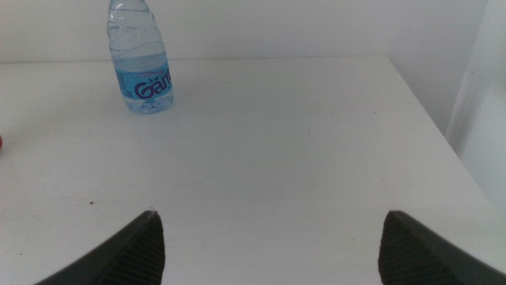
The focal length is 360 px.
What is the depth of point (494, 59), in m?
0.55
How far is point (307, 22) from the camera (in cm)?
58.7
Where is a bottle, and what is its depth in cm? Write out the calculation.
Location: (136, 43)
Endpoints: (113, 60), (165, 49)
Span in pixels = sqrt((165 - 113)**2 + (60 - 49)**2) = 53 px
Actual span ~ 6.4 cm
Distance from the camera = focal length * actual span / span in pixels = 360 * 6.4 / 53 = 43.5 cm
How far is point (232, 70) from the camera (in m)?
0.58
